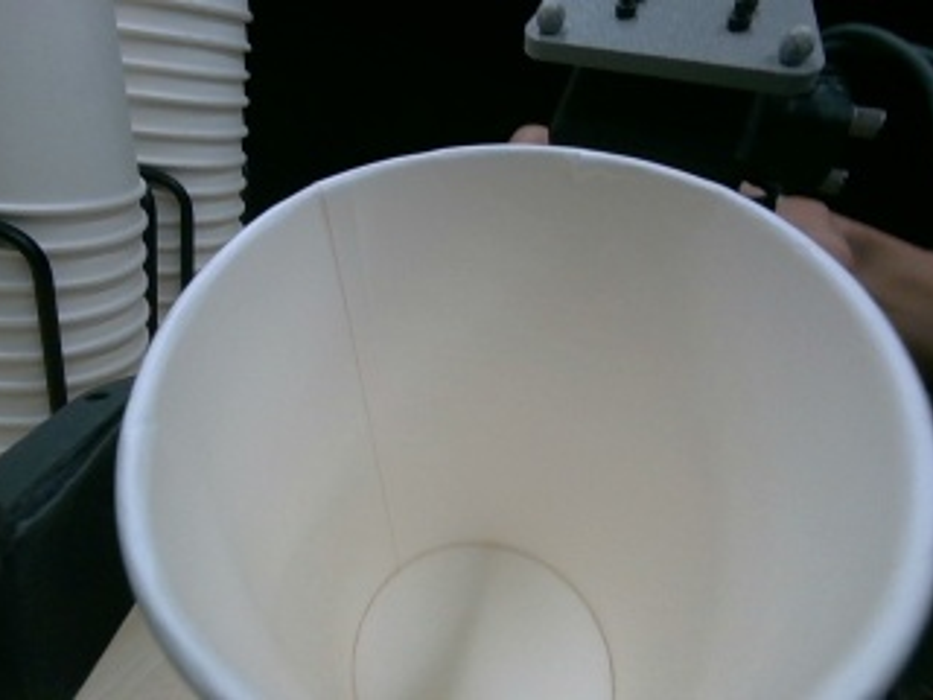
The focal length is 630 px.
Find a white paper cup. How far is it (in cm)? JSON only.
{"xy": [520, 471], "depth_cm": 10.8}
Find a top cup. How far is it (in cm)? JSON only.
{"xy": [7, 118], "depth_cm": 20.4}
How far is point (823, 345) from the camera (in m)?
0.065
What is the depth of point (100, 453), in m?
0.070
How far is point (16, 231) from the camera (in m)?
0.211
